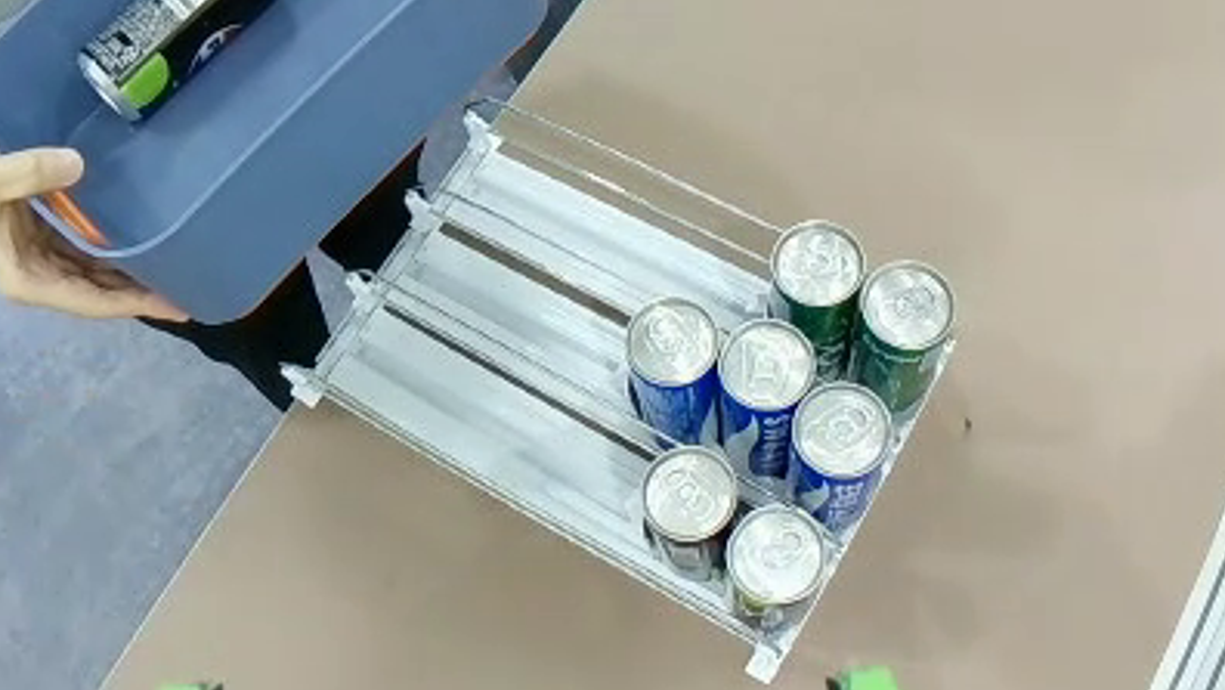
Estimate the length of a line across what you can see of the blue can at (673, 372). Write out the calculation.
Actual span ≈ 4.4 cm
Edge pixels: (632, 372), (716, 372)
Apparent span = 716 − 632 = 84 px
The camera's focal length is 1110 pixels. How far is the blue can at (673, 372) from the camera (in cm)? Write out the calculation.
Distance from the camera = focal length × actual span / apparent span = 1110 × 4.4 / 84 = 58.1 cm
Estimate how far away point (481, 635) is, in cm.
69.1
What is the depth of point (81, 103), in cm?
58.8
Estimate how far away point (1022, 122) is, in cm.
75.5
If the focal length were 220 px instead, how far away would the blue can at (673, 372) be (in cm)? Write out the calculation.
Distance from the camera = focal length × actual span / apparent span = 220 × 4.4 / 84 = 11.5 cm
